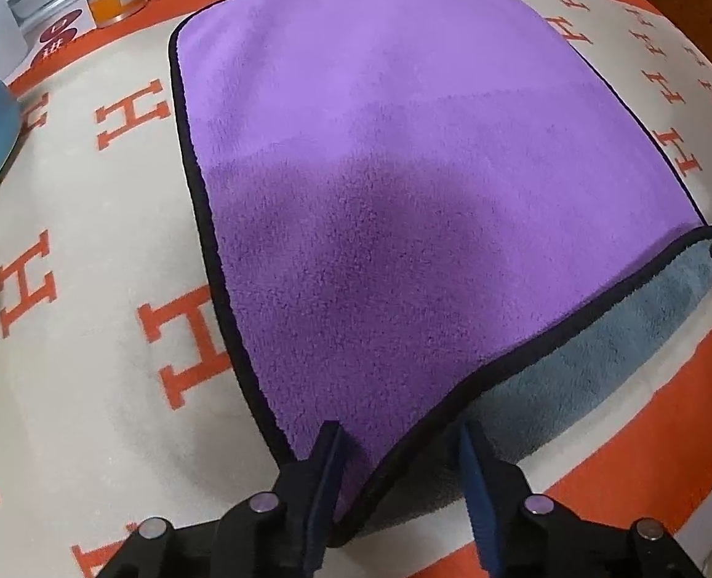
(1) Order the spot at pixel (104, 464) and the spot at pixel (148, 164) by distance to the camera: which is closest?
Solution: spot at pixel (104, 464)
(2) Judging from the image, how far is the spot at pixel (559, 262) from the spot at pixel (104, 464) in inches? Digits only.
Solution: 8.5
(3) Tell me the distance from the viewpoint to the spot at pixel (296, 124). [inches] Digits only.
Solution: 6.6
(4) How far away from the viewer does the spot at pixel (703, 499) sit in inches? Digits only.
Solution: 4.7
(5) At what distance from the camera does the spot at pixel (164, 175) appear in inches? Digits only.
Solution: 6.4
